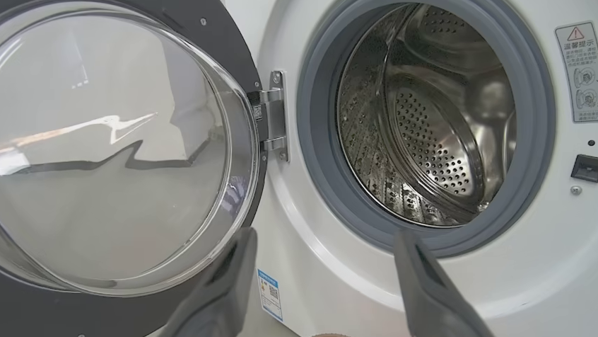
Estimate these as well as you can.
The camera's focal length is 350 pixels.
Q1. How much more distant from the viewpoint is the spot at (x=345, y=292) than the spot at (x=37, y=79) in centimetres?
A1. Around 21.0 cm deeper.

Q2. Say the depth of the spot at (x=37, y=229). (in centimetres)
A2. Depth: 32.0 cm.

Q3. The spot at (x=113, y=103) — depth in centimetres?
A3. Roughly 34.8 cm from the viewpoint.

